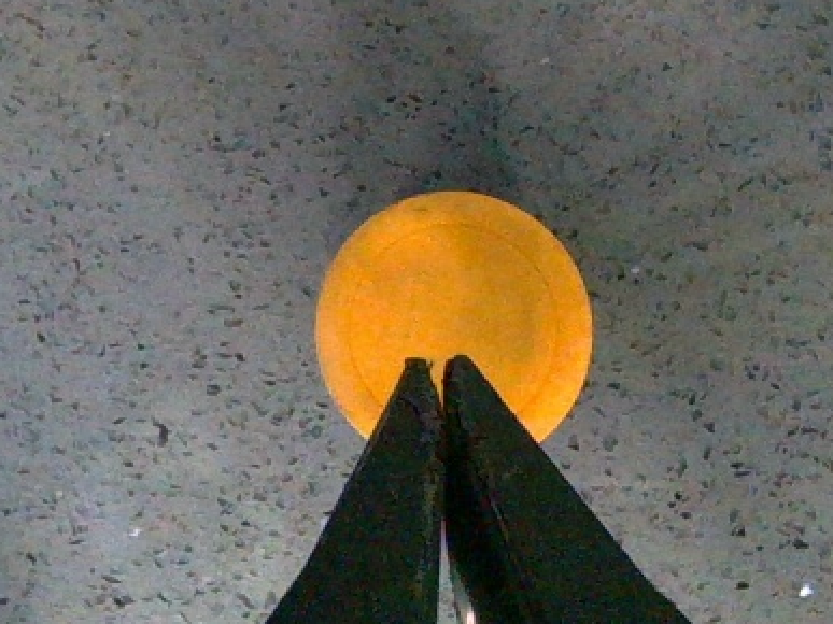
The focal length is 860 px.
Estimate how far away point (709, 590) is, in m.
0.179
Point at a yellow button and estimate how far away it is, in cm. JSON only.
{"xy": [448, 276], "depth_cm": 11.8}
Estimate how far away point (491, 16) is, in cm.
20.1
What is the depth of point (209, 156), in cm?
20.0
